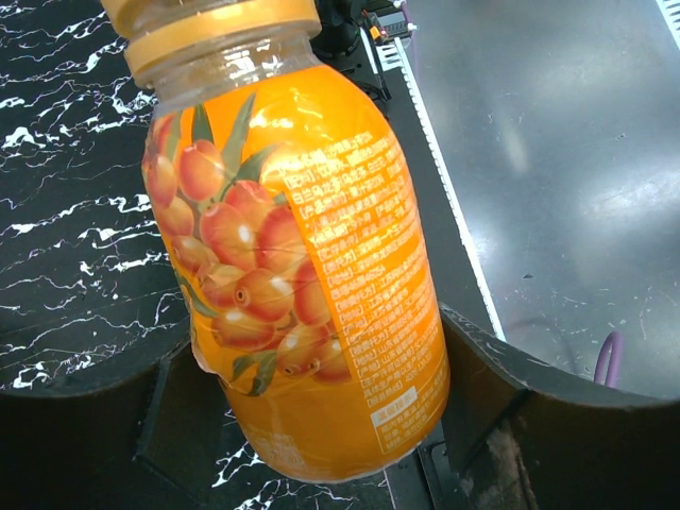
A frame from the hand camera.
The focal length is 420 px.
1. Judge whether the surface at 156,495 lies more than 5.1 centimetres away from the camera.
Yes
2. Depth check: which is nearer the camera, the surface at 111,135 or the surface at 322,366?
surface at 322,366
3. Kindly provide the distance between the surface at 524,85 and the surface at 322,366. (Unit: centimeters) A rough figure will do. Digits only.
56
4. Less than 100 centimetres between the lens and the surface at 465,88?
Yes
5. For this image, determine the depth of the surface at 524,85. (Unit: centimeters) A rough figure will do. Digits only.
53
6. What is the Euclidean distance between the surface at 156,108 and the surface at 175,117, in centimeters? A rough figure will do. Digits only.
1
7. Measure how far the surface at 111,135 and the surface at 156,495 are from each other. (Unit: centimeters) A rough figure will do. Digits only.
57
